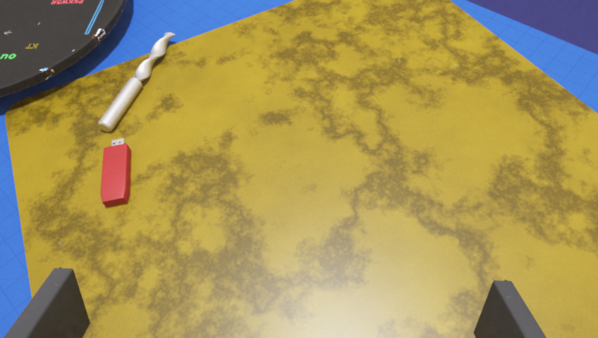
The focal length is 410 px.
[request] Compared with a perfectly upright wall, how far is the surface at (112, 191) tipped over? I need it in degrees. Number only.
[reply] 86
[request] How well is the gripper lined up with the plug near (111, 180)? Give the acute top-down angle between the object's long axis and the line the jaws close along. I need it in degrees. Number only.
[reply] 77
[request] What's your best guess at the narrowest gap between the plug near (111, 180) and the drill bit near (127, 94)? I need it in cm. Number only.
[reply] 1.0
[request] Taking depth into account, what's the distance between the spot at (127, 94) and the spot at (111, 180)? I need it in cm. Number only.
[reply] 6.9
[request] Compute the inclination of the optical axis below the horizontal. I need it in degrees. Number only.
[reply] 56
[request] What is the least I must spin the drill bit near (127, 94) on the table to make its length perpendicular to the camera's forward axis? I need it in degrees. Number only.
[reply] 74
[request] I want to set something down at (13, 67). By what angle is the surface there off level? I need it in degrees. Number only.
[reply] 0
